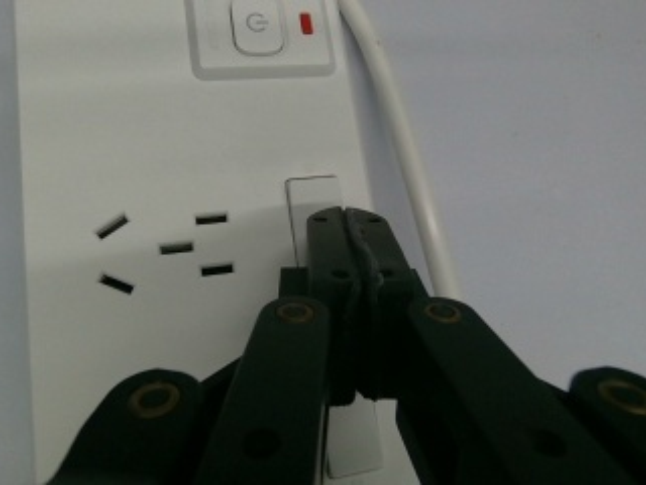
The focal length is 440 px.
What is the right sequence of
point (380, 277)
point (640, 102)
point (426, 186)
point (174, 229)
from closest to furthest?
1. point (380, 277)
2. point (174, 229)
3. point (426, 186)
4. point (640, 102)

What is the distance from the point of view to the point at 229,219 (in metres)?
0.108

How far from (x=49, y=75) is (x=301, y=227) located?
72 millimetres

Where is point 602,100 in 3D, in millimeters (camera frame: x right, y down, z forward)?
(107, -55, 169)

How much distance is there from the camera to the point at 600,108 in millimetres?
168

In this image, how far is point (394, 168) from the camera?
0.477 ft

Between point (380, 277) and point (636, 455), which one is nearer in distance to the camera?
point (636, 455)

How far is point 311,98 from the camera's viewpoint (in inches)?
4.66

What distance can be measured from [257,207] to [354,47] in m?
0.075

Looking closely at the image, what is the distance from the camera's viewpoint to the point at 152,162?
10.7 cm

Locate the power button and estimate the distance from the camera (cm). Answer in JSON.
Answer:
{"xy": [257, 25], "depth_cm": 11.7}

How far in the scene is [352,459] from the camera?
0.102 meters

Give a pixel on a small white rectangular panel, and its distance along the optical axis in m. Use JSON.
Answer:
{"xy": [311, 192], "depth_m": 0.113}

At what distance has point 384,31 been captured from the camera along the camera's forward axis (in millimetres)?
155

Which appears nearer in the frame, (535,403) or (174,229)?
(535,403)

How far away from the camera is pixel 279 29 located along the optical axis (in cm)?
11.8

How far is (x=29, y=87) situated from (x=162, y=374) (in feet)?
0.282

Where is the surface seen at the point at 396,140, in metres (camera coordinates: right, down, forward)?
(0.022, -0.031, 0.134)
